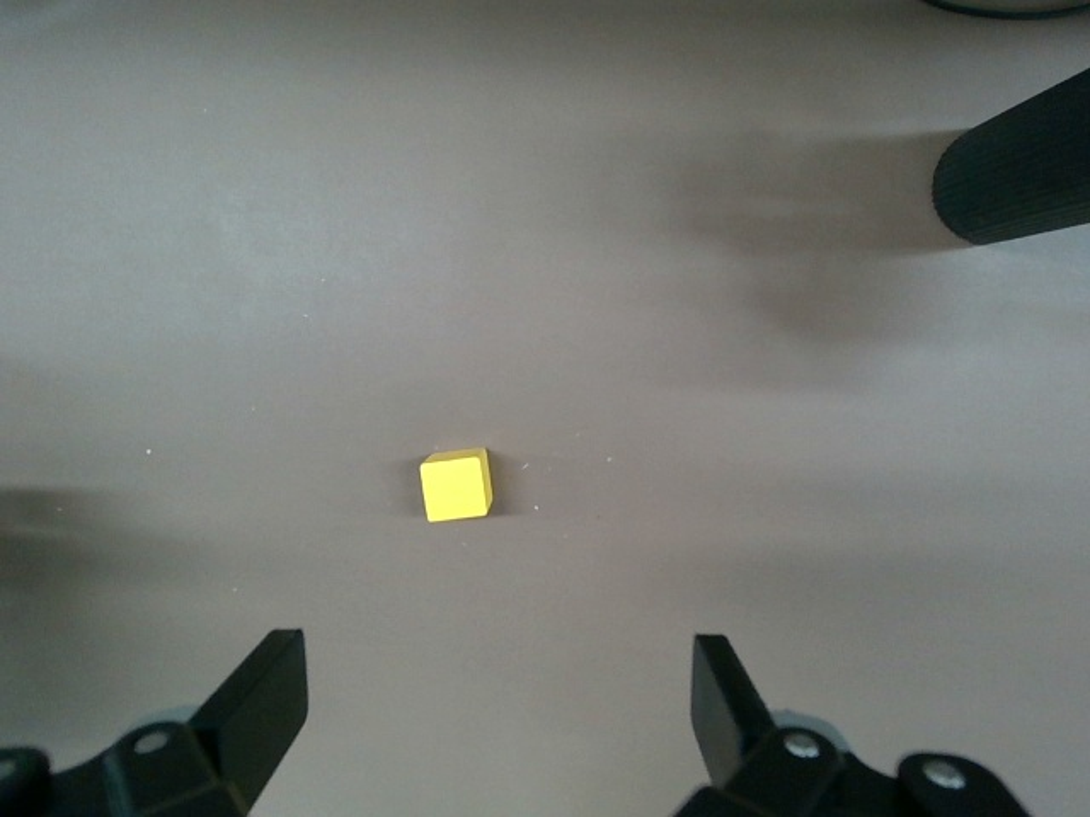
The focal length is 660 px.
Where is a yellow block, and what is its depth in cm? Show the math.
Pixel: (455, 484)
Opposite edges: (453, 451), (461, 519)
Size in pixels = √((461 - 453)² + (519 - 451)²) = 68 px
Real size ≈ 5.6 cm
Distance from the camera = focal length × real size / size in pixels = 660 × 5.6 / 68 = 54.4 cm
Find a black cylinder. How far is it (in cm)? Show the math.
Pixel: (1022, 160)
Opposite edges: (1006, 111), (1031, 235)
Size in pixels = √((1031 - 1006)² + (235 - 111)²) = 126 px
Real size ≈ 8.6 cm
Distance from the camera = focal length × real size / size in pixels = 660 × 8.6 / 126 = 45.0 cm
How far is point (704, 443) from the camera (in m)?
0.575
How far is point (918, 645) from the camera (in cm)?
59.3
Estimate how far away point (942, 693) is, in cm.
59.8
